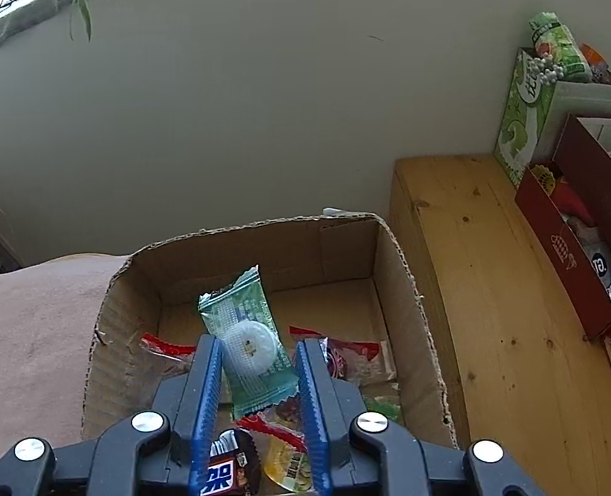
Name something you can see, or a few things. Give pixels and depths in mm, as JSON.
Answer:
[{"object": "green tissue pack", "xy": [529, 112], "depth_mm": 561}, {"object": "dark chocolate bar", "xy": [230, 473], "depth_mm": 179}, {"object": "cardboard box", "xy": [403, 281], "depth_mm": 204}, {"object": "white round sweet", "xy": [249, 351], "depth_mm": 121}, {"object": "wooden bench", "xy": [523, 357], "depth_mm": 474}]

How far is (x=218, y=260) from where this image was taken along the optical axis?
24.5 cm

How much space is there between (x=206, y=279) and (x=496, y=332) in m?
0.433

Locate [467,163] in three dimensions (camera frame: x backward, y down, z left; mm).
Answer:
(-718, -166, -327)

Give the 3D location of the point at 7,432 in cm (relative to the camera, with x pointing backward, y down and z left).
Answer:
(-20.8, 14.5, 22.5)

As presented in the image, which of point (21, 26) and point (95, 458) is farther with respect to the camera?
point (21, 26)

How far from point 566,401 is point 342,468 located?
0.535 meters

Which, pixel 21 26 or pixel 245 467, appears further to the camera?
pixel 21 26

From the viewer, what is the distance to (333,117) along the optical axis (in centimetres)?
64.7

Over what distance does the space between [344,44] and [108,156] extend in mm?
469

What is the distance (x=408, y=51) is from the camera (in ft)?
1.817

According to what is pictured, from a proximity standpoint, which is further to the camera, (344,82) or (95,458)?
(344,82)

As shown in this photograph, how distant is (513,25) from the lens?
0.505m

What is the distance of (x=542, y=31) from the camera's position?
0.471m

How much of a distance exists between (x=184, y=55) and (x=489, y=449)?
0.609 metres

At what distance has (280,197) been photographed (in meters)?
0.785

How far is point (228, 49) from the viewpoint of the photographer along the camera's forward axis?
52.8 centimetres

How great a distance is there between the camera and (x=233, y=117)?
2.048 feet
